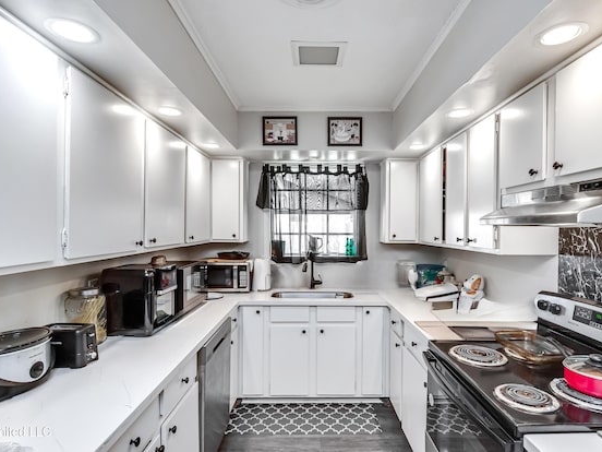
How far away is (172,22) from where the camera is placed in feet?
5.55

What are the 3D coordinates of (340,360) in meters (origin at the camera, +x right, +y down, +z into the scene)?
(0.34, 1.14, 2.95)

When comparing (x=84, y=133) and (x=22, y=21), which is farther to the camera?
(x=84, y=133)

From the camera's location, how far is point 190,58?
6.35ft

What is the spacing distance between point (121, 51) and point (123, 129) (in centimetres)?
50

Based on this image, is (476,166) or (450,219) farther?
(450,219)

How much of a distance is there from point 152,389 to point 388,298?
7.09ft

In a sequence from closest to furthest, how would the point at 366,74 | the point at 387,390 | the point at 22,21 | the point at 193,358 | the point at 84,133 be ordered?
the point at 22,21, the point at 84,133, the point at 193,358, the point at 366,74, the point at 387,390

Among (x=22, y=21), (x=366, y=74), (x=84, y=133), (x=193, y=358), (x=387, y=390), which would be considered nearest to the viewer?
(x=22, y=21)

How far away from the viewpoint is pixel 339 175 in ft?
11.5

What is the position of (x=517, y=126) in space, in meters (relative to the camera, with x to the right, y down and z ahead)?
(1.07, -0.49, 1.70)

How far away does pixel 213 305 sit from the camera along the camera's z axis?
2748 millimetres

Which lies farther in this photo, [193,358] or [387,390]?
[387,390]

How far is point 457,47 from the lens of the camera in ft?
5.71

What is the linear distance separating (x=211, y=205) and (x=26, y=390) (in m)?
2.18

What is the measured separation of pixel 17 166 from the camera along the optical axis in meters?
1.17

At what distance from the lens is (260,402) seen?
2999mm

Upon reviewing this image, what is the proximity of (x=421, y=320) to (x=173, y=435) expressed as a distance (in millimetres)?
1558

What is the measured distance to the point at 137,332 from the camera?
190cm

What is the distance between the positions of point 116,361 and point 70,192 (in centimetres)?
75

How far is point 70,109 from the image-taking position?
1.40 metres

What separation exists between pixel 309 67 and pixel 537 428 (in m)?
2.20

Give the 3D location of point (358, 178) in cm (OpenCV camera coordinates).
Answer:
(57, -47, 349)
